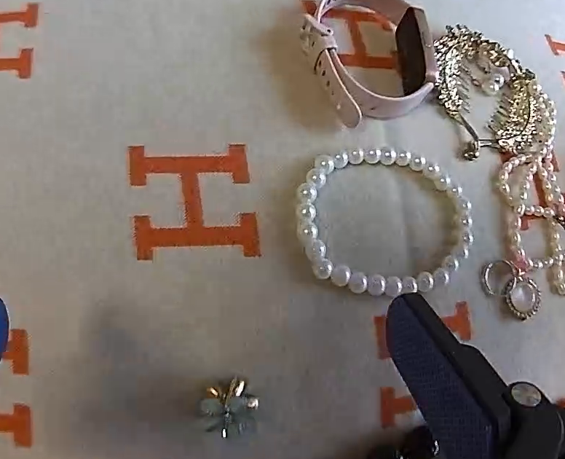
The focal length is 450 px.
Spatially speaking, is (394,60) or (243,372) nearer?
(243,372)

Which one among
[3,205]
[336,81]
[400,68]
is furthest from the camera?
[400,68]

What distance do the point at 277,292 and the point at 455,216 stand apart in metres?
0.09

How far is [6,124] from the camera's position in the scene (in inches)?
6.00

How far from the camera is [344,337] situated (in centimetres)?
16.6

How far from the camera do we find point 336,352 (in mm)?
164

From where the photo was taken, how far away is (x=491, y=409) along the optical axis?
74mm

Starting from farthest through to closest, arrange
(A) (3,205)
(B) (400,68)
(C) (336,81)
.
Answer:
(B) (400,68) > (C) (336,81) > (A) (3,205)

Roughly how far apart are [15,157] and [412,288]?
166 mm

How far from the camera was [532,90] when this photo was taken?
209 mm

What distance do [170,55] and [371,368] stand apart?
0.15m

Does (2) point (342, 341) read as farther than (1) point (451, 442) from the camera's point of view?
Yes

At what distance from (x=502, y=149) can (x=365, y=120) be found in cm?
7.7

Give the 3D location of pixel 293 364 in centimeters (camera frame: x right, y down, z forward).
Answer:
(0.5, 4.9, 15.9)

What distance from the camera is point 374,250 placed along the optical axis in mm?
177

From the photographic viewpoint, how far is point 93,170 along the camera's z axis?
15.8cm

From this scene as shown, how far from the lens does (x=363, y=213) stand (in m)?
0.18

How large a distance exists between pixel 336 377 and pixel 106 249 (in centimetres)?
9.7

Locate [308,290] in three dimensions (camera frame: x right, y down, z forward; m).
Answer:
(0.010, 0.023, 0.167)

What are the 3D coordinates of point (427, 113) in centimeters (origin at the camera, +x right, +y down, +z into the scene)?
(7.0, -5.2, 19.9)

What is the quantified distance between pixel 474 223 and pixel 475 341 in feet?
0.17

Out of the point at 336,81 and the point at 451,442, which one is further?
the point at 336,81

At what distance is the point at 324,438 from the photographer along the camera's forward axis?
0.510 feet
